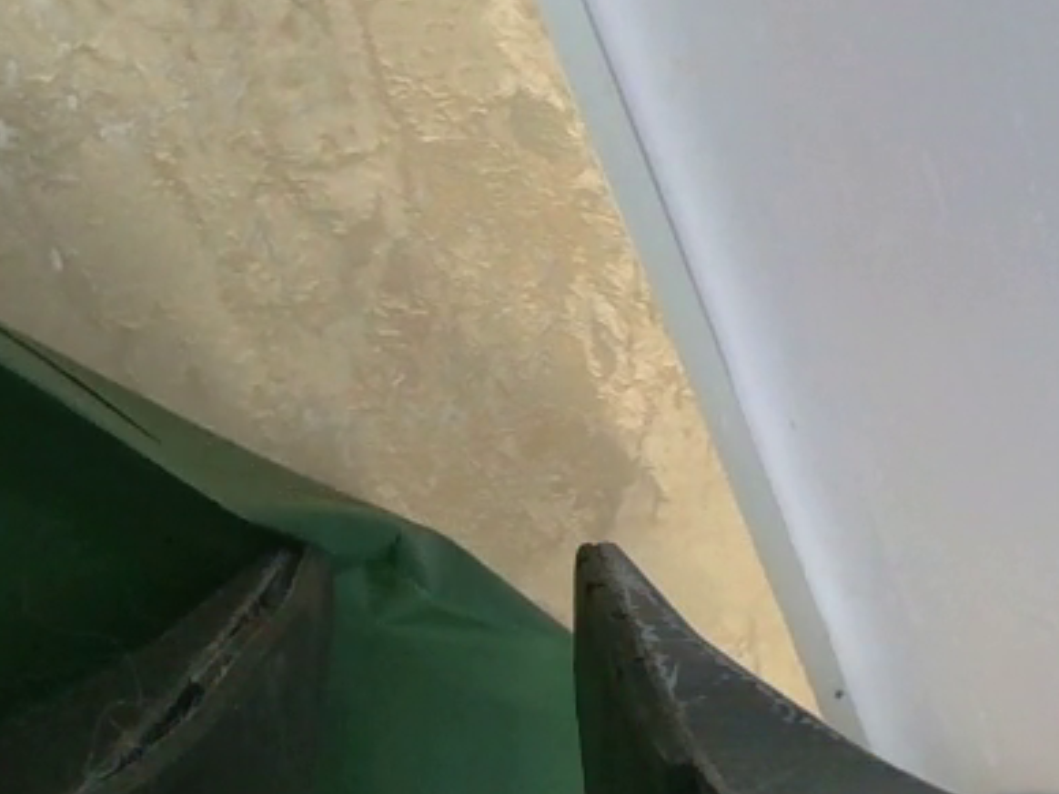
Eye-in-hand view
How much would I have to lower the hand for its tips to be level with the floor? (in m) 0.086 m
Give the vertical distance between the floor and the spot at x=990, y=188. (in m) 0.079 m
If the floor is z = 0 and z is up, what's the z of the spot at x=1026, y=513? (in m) 0.071 m
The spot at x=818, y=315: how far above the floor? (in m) 0.025 m
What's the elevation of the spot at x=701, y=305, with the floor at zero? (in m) 0.000 m
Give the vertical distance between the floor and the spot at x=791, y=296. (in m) 0.018 m
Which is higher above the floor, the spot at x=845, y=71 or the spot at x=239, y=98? The spot at x=845, y=71
